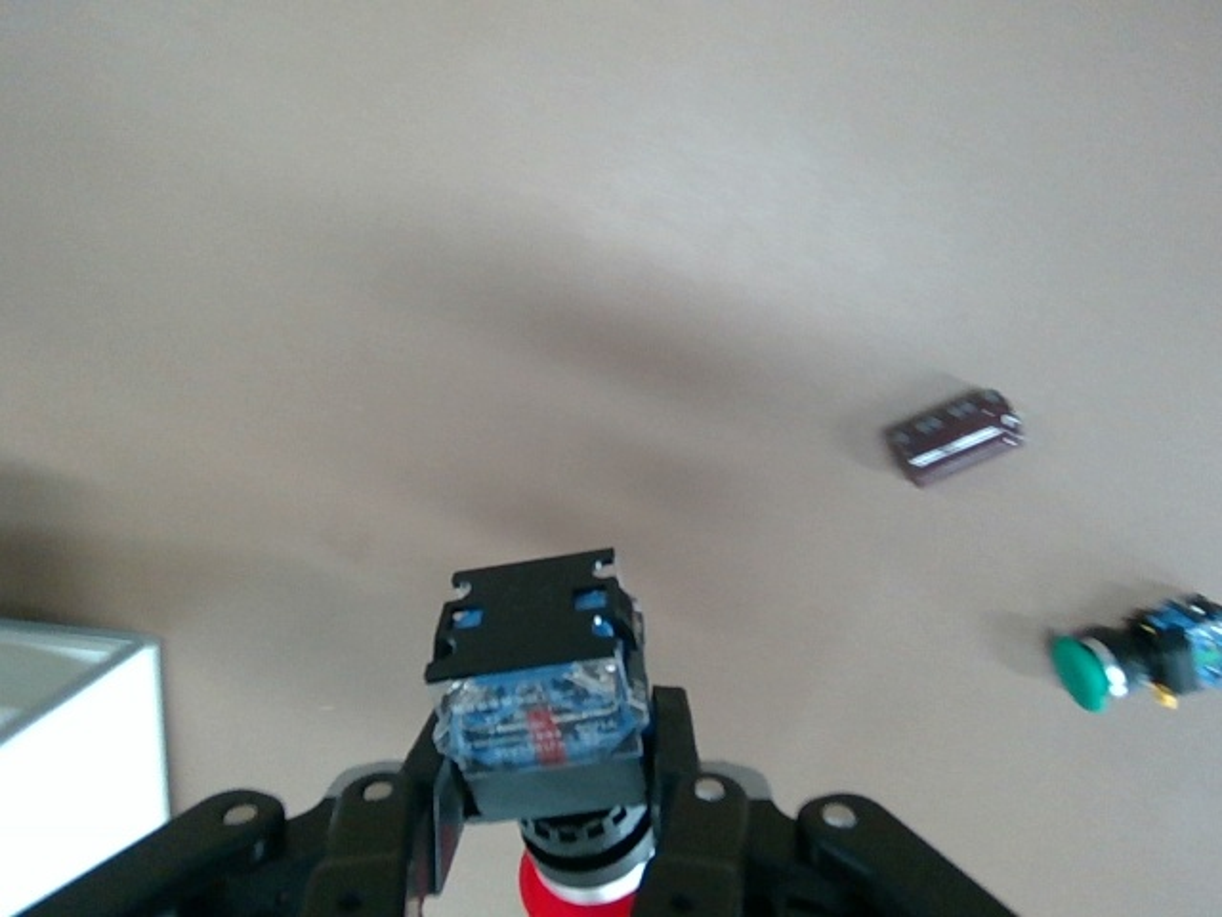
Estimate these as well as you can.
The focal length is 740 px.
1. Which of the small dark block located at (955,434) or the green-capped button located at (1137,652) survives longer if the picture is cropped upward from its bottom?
the small dark block
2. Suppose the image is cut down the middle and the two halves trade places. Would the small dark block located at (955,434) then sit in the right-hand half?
no
